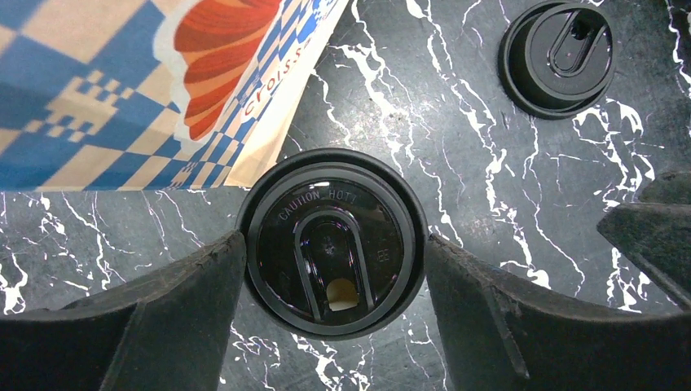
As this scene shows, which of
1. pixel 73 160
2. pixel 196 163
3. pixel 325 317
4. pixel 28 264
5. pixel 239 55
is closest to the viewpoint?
pixel 73 160

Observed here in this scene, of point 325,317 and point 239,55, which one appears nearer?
point 239,55

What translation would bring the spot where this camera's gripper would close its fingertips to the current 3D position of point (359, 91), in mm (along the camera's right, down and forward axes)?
(18, -99, 119)

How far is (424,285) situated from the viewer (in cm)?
27.7

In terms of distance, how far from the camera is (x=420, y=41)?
0.882 ft

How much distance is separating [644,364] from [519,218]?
9.93 inches

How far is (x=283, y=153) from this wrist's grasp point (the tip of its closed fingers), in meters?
0.136

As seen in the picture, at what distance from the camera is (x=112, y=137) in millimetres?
61

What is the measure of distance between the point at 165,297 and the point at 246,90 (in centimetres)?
6.8

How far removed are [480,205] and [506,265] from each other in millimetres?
53

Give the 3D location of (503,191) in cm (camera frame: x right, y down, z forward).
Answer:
(13.0, -0.6, 27.6)

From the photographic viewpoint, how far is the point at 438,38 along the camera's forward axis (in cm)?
26.9

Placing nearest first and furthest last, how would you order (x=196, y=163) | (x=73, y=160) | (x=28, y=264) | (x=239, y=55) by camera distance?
(x=73, y=160)
(x=239, y=55)
(x=196, y=163)
(x=28, y=264)

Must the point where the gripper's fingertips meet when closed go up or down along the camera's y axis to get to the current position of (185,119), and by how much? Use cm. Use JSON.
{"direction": "up", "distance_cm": 3.6}

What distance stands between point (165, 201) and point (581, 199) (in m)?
0.326

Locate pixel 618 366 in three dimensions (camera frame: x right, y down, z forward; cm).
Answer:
(4.1, 2.4, 5.0)

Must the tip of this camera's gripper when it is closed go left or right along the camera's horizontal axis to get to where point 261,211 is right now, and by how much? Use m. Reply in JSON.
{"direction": "left", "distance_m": 0.029}

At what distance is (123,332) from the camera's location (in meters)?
0.066

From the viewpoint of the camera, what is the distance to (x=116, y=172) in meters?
0.071

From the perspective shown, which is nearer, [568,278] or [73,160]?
[73,160]

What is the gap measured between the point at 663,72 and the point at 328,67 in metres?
0.266

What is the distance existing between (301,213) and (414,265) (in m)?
0.051

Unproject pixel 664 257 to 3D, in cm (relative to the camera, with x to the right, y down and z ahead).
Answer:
(8.8, 1.6, 9.4)

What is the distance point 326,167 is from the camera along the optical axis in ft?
0.471

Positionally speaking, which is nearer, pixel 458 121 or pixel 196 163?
pixel 196 163

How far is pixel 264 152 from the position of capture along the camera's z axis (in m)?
0.221

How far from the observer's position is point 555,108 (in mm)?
270
